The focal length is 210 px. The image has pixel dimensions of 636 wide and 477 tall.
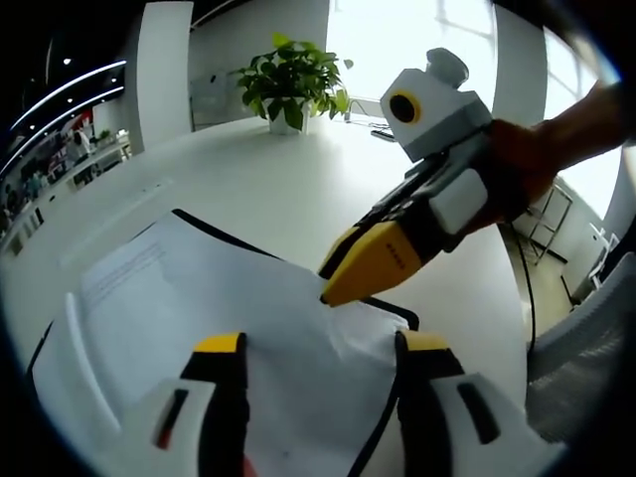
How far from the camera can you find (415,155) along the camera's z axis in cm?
14.4

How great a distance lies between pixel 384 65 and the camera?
1.53 m

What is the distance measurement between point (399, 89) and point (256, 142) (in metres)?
0.51

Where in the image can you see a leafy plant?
(293, 84)

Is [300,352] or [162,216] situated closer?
[300,352]

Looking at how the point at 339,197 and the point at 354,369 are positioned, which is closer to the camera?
the point at 354,369

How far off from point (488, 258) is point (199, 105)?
3640 mm

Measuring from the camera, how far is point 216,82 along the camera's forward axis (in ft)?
6.83

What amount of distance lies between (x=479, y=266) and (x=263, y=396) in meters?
0.24

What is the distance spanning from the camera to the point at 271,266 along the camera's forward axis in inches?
6.53

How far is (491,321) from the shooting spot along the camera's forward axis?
0.439 ft

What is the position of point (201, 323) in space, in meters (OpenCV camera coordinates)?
(-0.082, 0.058, 0.119)

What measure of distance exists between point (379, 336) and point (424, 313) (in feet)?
0.17

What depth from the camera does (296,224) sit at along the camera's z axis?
0.23m

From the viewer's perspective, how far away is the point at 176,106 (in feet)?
5.77

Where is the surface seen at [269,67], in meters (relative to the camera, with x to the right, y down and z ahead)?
(-0.158, -0.531, 0.473)

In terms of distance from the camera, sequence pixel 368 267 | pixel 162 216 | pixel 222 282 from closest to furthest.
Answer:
pixel 368 267 → pixel 222 282 → pixel 162 216

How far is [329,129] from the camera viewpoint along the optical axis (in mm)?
715
